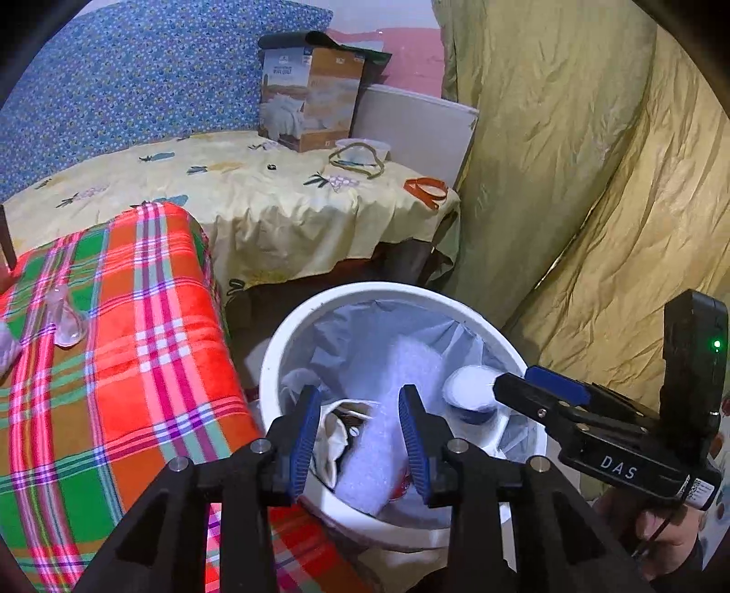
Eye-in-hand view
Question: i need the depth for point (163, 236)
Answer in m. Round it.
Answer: roughly 0.27m

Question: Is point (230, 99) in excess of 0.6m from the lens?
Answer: yes

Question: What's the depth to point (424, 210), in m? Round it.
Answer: roughly 0.82m

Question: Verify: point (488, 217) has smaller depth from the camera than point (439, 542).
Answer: no

